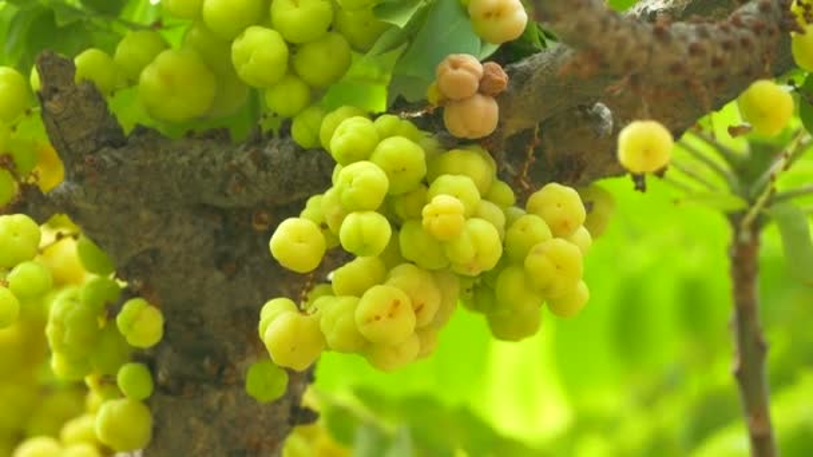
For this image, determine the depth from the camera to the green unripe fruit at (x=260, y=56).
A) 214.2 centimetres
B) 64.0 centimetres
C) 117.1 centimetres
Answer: B
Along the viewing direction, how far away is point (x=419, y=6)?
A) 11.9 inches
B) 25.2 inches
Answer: B
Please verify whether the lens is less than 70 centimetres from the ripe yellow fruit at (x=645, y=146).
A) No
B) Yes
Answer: B
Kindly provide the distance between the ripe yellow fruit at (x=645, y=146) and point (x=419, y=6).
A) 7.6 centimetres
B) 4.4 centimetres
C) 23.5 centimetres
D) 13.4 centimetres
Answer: D
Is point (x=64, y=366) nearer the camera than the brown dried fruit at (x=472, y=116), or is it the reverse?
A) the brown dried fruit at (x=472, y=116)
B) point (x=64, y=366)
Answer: A
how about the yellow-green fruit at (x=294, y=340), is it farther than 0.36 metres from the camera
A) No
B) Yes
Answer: B
